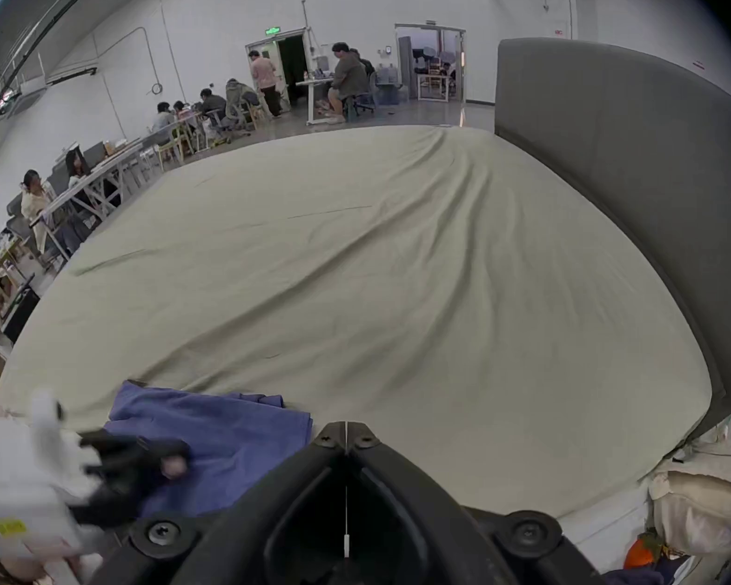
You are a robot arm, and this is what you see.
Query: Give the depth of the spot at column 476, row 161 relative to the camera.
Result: The camera is 0.748 meters from the spot at column 476, row 161.
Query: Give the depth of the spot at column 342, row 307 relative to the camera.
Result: The camera is 0.360 meters from the spot at column 342, row 307.
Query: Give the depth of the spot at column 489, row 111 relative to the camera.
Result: The camera is 4.938 meters from the spot at column 489, row 111.
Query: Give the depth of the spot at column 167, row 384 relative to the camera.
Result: The camera is 0.280 meters from the spot at column 167, row 384.
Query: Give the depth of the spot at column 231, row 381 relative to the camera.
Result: The camera is 0.286 meters from the spot at column 231, row 381.
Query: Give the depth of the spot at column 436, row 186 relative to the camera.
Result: The camera is 0.608 meters from the spot at column 436, row 186.
